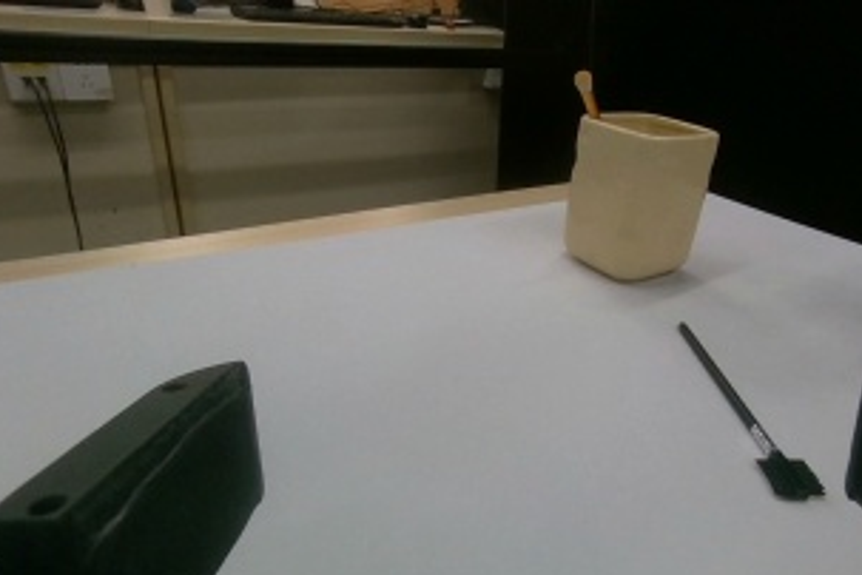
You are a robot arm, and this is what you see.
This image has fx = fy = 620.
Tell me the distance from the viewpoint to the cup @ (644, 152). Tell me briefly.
It's about 41.9 cm away.

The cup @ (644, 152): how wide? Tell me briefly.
9.8 cm

